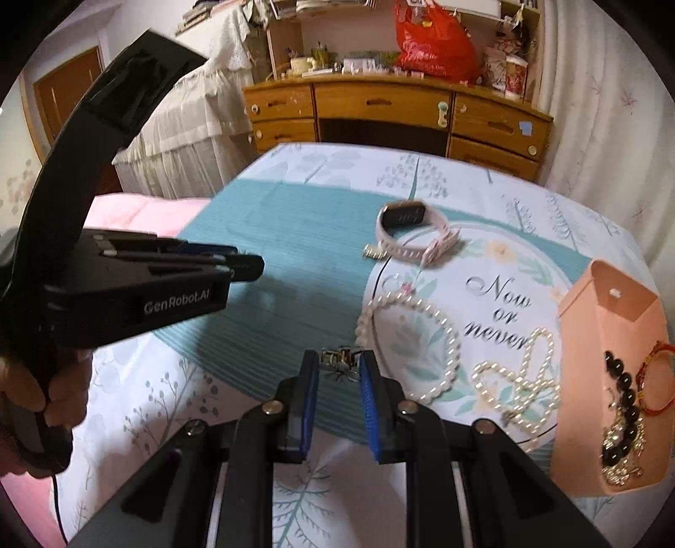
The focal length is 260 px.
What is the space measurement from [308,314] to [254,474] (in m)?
0.137

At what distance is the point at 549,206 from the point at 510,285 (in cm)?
19.1

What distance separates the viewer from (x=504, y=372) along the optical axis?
0.453 feet

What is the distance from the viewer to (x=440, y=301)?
17.6 centimetres

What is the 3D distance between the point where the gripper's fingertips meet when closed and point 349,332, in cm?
4.1

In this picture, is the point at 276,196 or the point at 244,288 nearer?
the point at 244,288

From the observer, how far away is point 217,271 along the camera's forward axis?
100mm

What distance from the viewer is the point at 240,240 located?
0.776 ft

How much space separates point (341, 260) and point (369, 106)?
2.660 ft

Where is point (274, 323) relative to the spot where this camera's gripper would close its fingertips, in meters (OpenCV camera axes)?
(-0.046, -0.014, 0.048)

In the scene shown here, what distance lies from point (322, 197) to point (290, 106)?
2.781 ft

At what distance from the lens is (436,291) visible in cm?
18.2

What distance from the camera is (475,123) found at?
619 millimetres

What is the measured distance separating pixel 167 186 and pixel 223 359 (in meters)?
1.631

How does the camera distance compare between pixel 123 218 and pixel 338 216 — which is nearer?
pixel 338 216

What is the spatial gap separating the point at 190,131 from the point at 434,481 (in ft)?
4.615

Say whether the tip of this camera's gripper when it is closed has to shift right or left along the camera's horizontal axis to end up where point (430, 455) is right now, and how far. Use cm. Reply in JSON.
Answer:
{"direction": "right", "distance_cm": 2.1}

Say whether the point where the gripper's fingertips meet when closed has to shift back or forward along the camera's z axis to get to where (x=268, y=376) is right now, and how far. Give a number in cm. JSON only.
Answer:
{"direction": "forward", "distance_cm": 2.4}

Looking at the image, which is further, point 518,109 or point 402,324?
point 518,109

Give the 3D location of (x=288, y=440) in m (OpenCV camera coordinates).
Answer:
(-0.014, 0.043, 0.063)

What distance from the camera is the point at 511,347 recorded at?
148 mm

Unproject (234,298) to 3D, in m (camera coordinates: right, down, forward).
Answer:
(-0.083, 0.006, 0.194)

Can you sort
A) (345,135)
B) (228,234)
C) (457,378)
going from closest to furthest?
(457,378) → (228,234) → (345,135)

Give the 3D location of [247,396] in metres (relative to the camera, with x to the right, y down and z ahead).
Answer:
(-0.057, 0.067, 0.145)

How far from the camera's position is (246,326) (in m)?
0.177

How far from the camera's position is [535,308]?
163 mm

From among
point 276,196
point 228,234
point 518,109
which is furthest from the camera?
point 518,109
